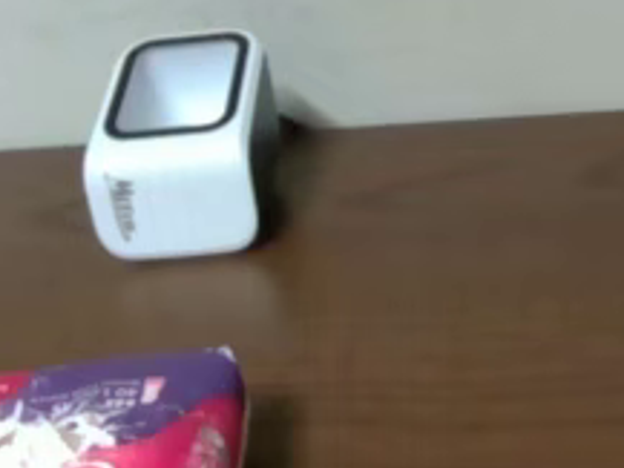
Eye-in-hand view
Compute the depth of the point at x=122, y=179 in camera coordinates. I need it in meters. 0.488
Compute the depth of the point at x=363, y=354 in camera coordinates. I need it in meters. 0.406
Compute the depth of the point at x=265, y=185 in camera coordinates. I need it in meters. 0.517
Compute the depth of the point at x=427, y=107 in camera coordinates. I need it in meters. 0.606
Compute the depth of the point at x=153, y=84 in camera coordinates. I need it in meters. 0.527
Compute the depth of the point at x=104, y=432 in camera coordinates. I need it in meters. 0.297
